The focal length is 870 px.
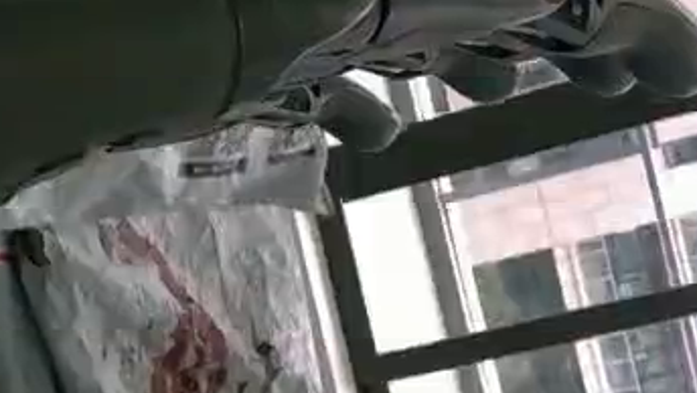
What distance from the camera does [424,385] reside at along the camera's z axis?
224.2 cm

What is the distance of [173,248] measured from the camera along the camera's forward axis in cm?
47.2

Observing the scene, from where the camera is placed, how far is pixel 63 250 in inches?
16.13

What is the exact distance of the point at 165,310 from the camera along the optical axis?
1.468 feet

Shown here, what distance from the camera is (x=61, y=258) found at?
40.7 cm

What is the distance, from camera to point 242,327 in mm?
491

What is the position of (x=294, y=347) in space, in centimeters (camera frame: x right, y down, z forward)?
(-3.1, 9.0, 52.5)

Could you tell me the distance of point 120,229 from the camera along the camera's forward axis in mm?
444

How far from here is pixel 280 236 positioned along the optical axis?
22.26 inches

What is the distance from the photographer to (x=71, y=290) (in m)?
0.408
